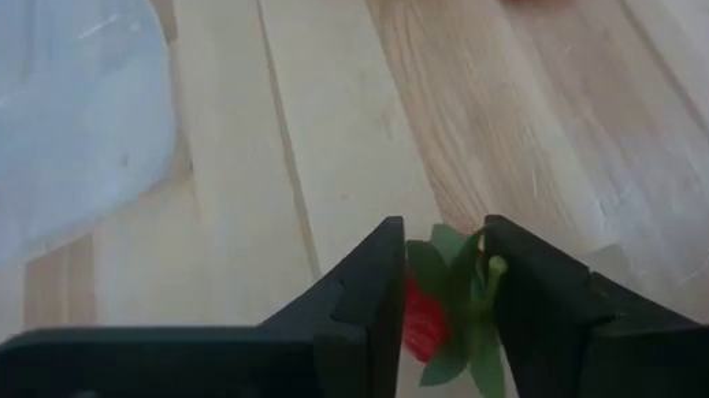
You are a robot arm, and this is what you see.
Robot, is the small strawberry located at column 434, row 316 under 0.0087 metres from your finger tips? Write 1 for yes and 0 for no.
0
